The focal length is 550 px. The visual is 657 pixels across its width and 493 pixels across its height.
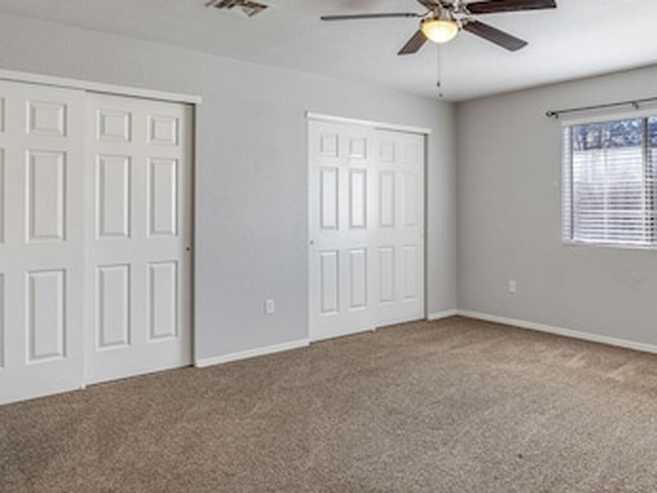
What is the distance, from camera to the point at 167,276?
465cm

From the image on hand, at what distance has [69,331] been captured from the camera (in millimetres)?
4266

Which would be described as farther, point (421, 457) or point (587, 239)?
point (587, 239)

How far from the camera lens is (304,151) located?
5.16 metres

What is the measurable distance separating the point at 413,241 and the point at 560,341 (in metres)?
1.87

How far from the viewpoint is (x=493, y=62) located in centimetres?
435

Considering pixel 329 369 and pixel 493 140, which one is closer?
pixel 329 369

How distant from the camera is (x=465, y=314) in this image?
20.6 ft

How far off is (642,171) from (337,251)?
2938 mm

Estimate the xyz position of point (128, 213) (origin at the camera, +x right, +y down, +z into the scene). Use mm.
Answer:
(-1441, -267, 4466)

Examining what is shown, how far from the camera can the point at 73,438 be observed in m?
3.43

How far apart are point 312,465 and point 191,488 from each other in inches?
21.6

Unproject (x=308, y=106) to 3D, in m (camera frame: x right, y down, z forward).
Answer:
(-0.16, -1.31, 5.16)

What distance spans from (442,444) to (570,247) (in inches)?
115

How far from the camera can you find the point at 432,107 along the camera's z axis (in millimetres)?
6021

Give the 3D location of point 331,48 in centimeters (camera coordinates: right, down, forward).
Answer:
(4, -154, 427)

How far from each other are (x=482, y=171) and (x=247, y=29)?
3124mm

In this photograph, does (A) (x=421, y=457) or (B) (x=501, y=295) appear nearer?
(A) (x=421, y=457)

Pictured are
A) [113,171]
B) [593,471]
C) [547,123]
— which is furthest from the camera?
[547,123]

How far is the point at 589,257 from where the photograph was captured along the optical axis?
16.2 ft

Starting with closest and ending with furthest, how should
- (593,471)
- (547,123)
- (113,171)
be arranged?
1. (593,471)
2. (113,171)
3. (547,123)

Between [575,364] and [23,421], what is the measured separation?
3.78m

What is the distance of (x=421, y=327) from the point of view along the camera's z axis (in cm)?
578
